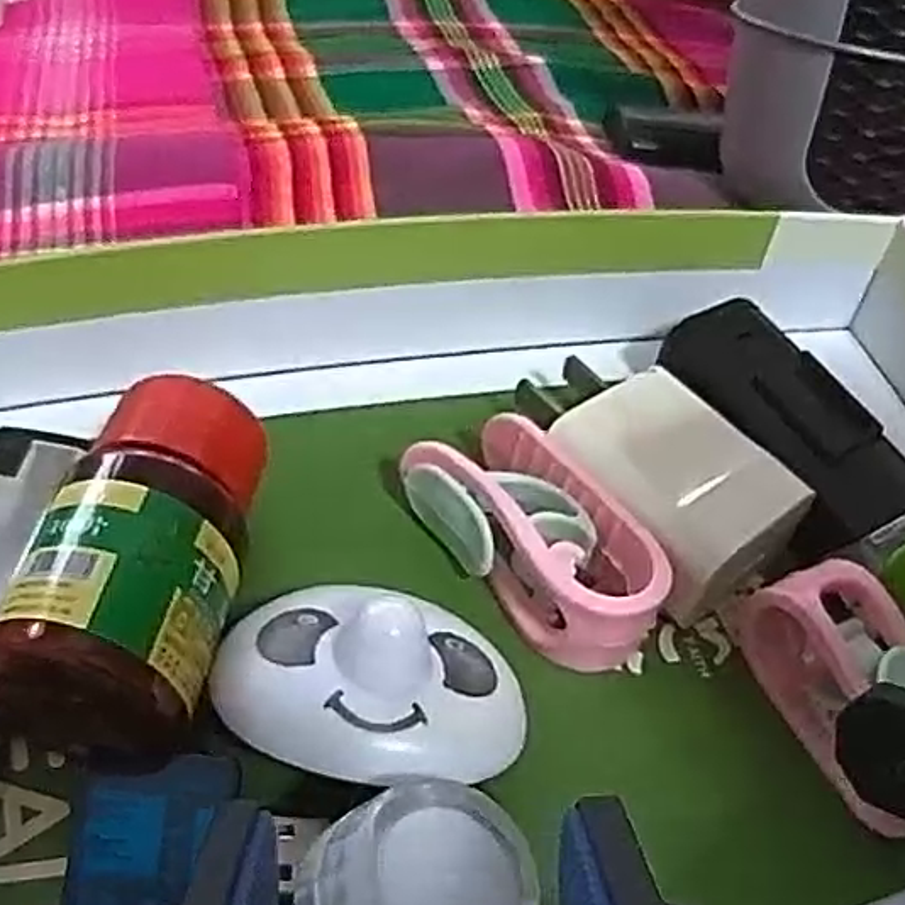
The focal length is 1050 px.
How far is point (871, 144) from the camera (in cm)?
23.3
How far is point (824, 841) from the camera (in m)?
0.155
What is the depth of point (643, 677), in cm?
17.1
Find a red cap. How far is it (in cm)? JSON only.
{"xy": [172, 414], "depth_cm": 15.5}
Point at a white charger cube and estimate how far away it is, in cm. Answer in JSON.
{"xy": [699, 483], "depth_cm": 17.2}
